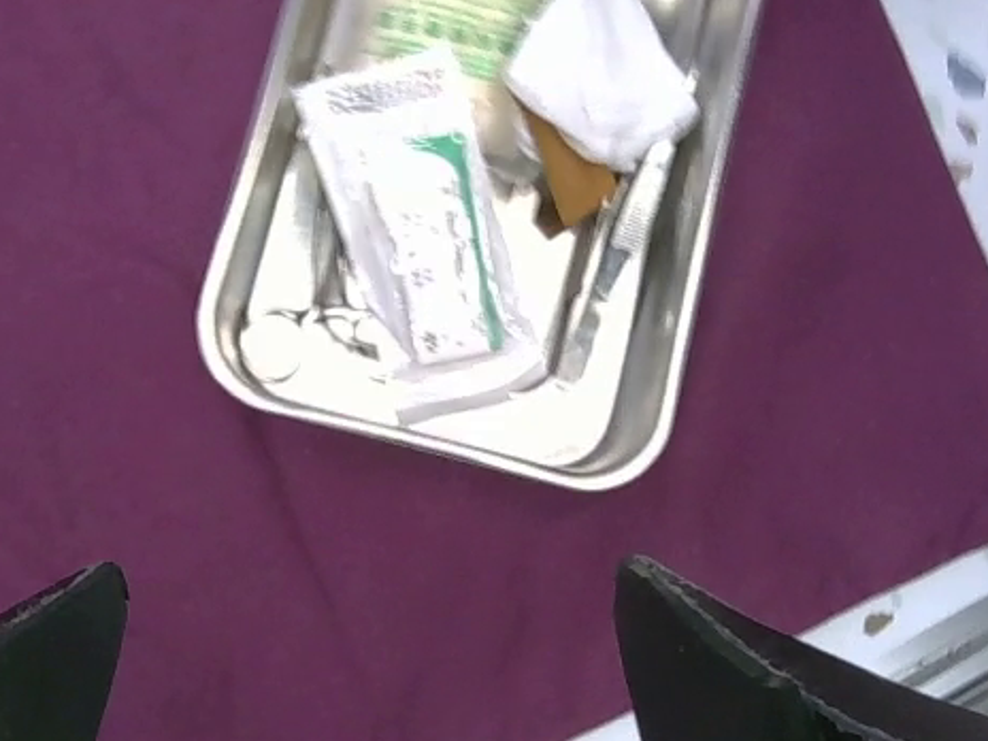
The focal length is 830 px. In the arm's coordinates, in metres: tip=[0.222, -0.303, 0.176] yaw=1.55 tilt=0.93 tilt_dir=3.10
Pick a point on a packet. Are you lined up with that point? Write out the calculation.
Packet: at (390, 137)
Where the gripper would land if it went straight down: (376, 540)
Gap right in the picture ~ 0.005 m
Gap up in the picture ~ 0.142 m
Picture right, in the arm's axes = (cos(yaw), sin(yaw)) = (cos(1.55), sin(1.55)) = (0.021, 1.000)
Picture up, in the arm's axes = (-sin(yaw), cos(yaw)) = (-1.000, 0.021)
Move = gap right * picture right + gap up * picture up = 0.005 * (0.021, 1.000) + 0.142 * (-1.000, 0.021) = (-0.142, 0.008) m
Target = tip + move = (0.222, -0.303) + (-0.142, 0.008) = (0.080, -0.295) m
Distance to move = sqrt((-0.142)**2 + 0.008**2) = 0.142 m
Lined up (within 0.02 m)? 0.142 >= 0.02, so no
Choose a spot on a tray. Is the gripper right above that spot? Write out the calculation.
Tray: at (584, 435)
Where the gripper would land if it went straight down: (376, 540)
Gap right in the picture ~ 0.080 m
Gap up in the picture ~ 0.040 m
Picture right, in the arm's axes = (cos(yaw), sin(yaw)) = (cos(1.55), sin(1.55)) = (0.021, 1.000)
Picture up, in the arm's axes = (-sin(yaw), cos(yaw)) = (-1.000, 0.021)
Move = gap right * picture right + gap up * picture up = 0.080 * (0.021, 1.000) + 0.040 * (-1.000, 0.021) = (-0.038, 0.081) m
Target = tip + move = (0.222, -0.303) + (-0.038, 0.081) = (0.184, -0.222) m
Distance to move = sqrt((-0.038)**2 + 0.081**2) = 0.089 m
Lined up (within 0.02 m)? 0.089 >= 0.02, so no
